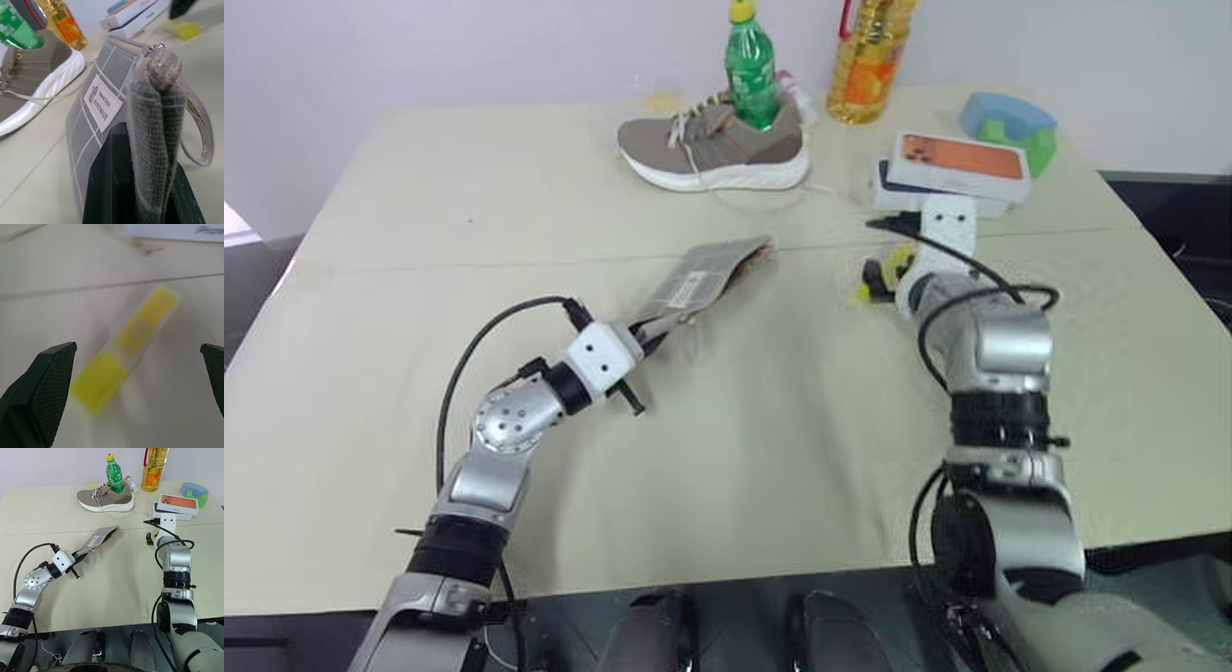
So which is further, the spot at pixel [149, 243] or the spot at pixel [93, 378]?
the spot at pixel [149, 243]
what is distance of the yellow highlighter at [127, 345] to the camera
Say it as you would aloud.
five inches
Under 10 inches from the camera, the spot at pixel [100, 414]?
yes
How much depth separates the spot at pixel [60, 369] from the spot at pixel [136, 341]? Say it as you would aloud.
two inches
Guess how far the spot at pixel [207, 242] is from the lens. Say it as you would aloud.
eight inches
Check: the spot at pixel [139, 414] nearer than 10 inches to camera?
yes
